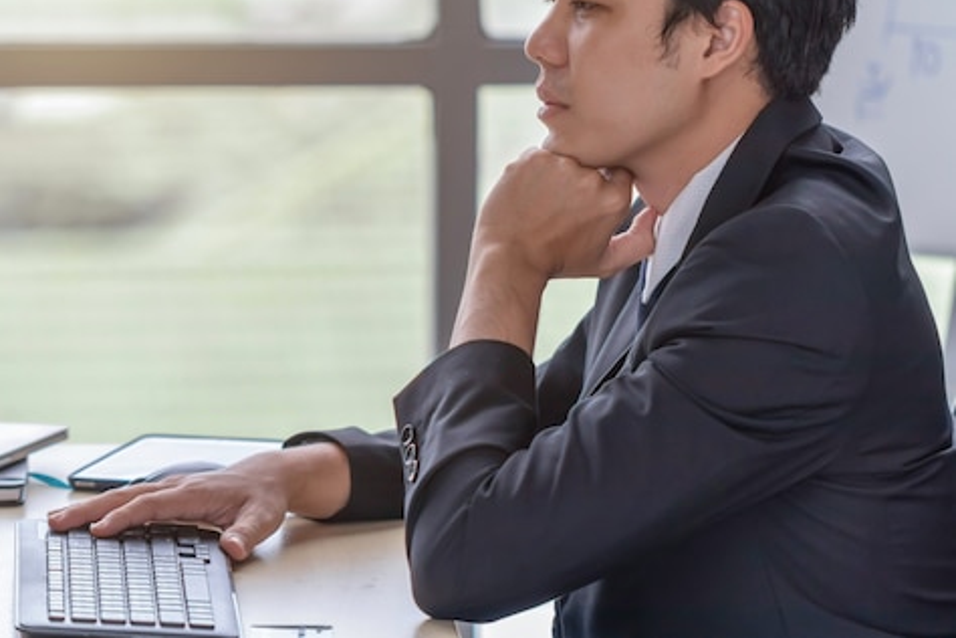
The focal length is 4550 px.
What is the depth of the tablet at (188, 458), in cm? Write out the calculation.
Edge pixels: (68, 482), (281, 440)
Actual size ~ 15.7 cm
Size in pixels = sqrt((281 - 68)**2 + (482 - 440)**2) = 217 px
Depth = focal length * actual size / size in pixels = 4550 * 15.7 / 217 = 329.2 cm
